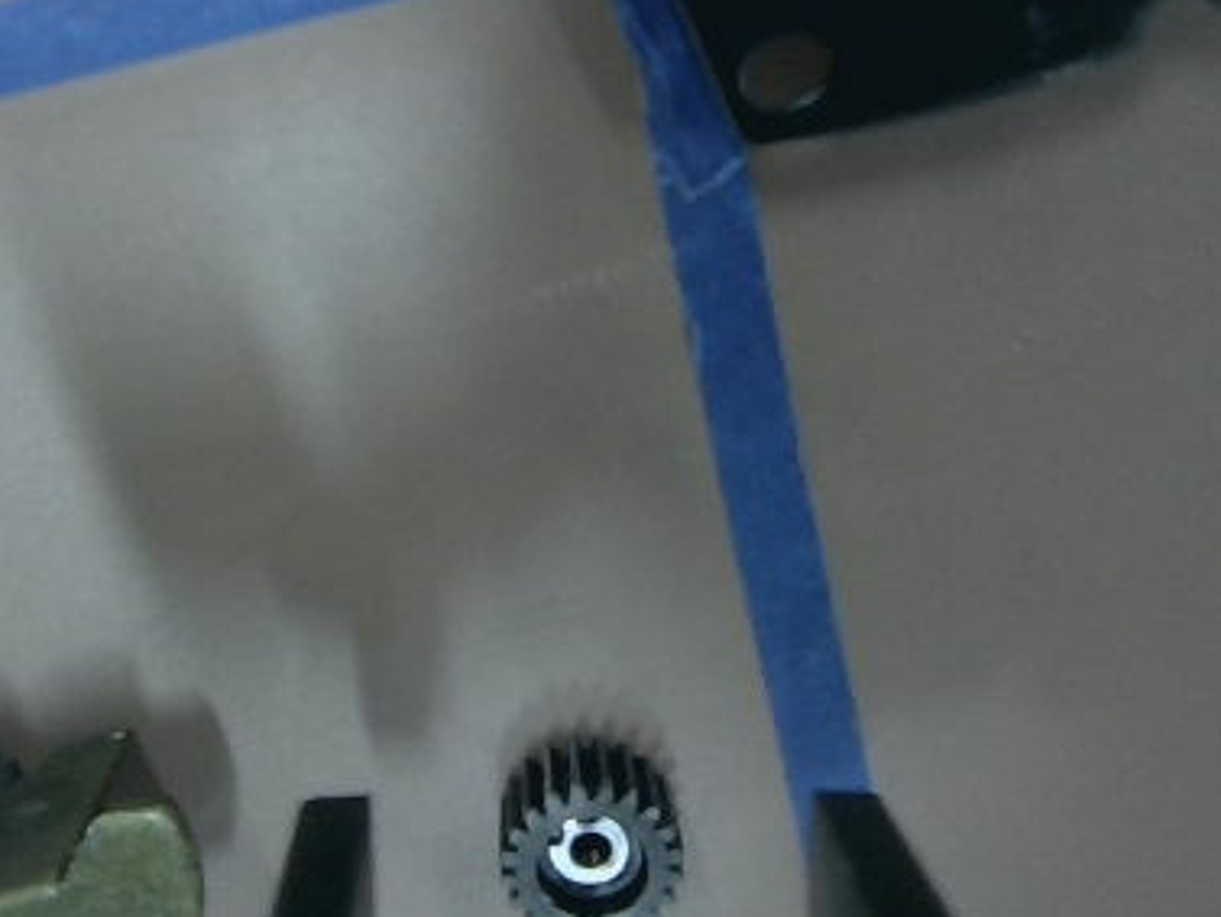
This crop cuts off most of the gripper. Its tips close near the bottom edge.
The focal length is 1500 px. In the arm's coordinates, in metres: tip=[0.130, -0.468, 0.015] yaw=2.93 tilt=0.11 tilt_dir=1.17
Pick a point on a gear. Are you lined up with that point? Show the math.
Gear: at (587, 827)
Spot straight below the gripper: (581, 796)
Gap right in the picture ≈ 0.001 m
Gap up in the picture ≈ -0.004 m
Picture right, in the arm's axes = (cos(yaw), sin(yaw)) = (cos(2.93), sin(2.93)) = (-0.978, 0.210)
Picture up, in the arm's axes = (-sin(yaw), cos(yaw)) = (-0.210, -0.978)
Move = gap right × picture right + gap up × picture up = 0.001 × (-0.978, 0.210) + (-0.004) × (-0.210, -0.978) = (0.000, 0.004) m
Target = tip + move = (0.130, -0.468) + (0.000, 0.004) = (0.130, -0.464) m
Distance to move = √(0.000² + 0.004²) = 0.004 m
Lined up (within 0.02 m)? 0.004 < 0.02, so yes
